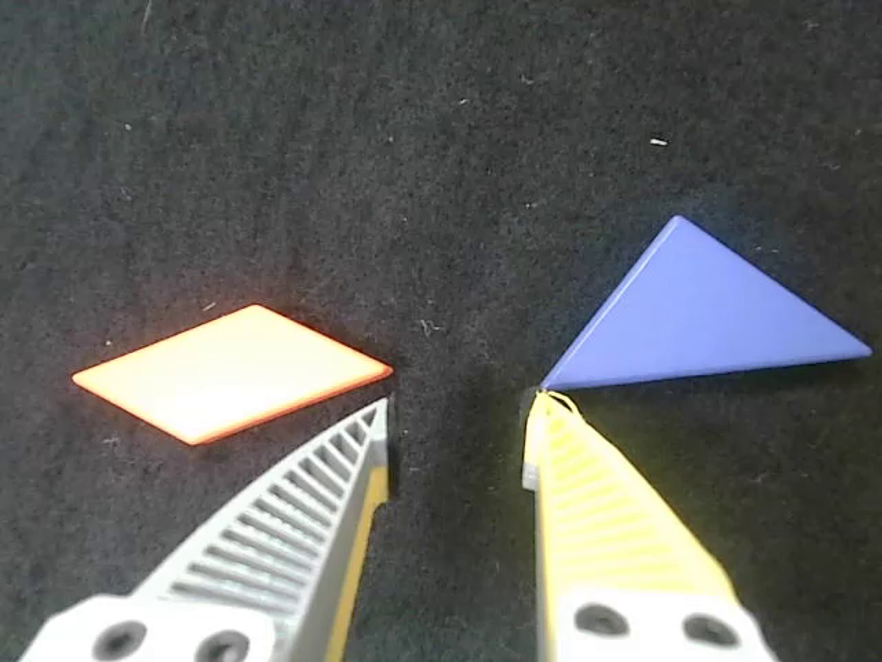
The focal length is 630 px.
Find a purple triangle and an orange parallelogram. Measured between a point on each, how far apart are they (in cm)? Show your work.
Purple triangle: pixel (696, 317), depth ~ 13.2 cm
Orange parallelogram: pixel (230, 374), depth ~ 15.3 cm
Offset across the image ~ 10.5 cm
Depth offset = 15.3 - 13.2 = 2.1 cm
Total distance = sqrt(offset across the image**2 + depth offset**2) = sqrt(10.5**2 + 2.1**2) = 10.7 cm
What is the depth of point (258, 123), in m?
0.165
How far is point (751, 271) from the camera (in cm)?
13.1
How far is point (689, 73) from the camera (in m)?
0.147
